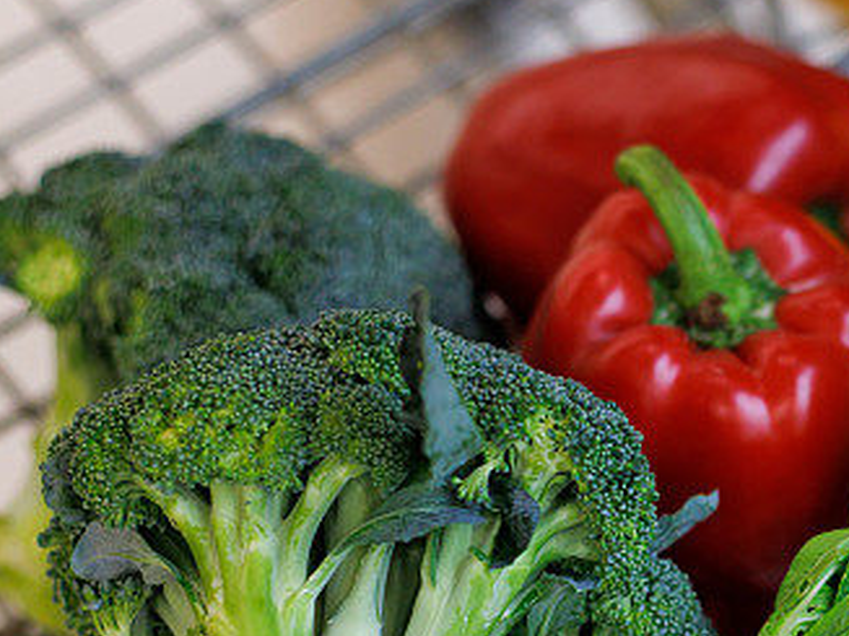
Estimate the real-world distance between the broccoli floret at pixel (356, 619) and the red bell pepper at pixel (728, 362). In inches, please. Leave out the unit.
5.0

